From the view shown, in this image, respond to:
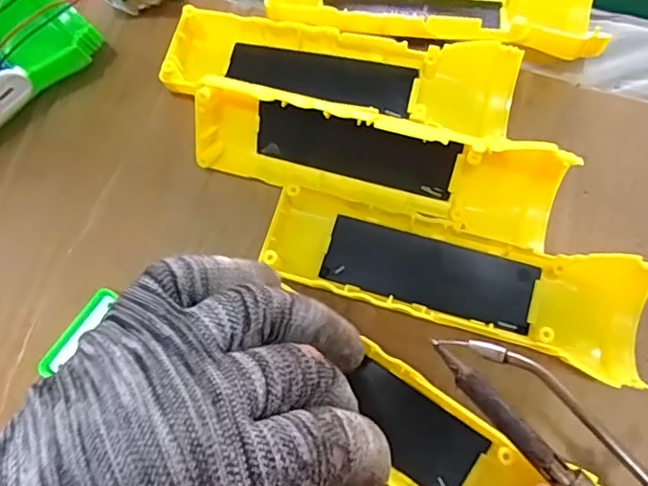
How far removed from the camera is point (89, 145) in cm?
27.3

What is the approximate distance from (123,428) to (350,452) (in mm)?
62

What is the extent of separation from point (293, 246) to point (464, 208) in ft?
0.261

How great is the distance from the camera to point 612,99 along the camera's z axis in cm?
27.2

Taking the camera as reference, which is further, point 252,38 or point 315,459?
point 252,38

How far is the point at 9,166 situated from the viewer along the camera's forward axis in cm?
27.4

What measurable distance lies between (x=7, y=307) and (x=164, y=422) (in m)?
0.158

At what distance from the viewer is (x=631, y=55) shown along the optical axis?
28.4cm

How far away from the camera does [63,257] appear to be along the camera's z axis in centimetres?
26.1

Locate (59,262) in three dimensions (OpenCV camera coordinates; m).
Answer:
(-0.119, 0.009, 0.260)

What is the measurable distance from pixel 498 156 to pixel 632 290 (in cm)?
7.9

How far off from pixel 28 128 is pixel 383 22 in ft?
0.584

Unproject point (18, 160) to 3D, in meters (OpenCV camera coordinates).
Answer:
(-0.144, -0.039, 0.274)

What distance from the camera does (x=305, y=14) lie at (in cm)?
26.6

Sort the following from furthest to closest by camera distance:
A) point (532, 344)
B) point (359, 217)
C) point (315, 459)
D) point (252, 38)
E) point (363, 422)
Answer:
point (252, 38)
point (359, 217)
point (532, 344)
point (363, 422)
point (315, 459)

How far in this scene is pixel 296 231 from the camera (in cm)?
25.4

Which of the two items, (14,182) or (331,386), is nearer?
(331,386)

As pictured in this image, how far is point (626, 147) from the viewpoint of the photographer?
264 millimetres

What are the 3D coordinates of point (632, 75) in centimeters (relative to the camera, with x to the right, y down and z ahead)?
(16.0, -8.7, 28.1)

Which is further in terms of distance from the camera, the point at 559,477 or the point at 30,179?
the point at 30,179

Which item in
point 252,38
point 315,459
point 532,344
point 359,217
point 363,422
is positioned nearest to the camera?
point 315,459

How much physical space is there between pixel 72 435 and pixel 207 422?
0.033m

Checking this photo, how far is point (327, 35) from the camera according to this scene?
10.46 inches
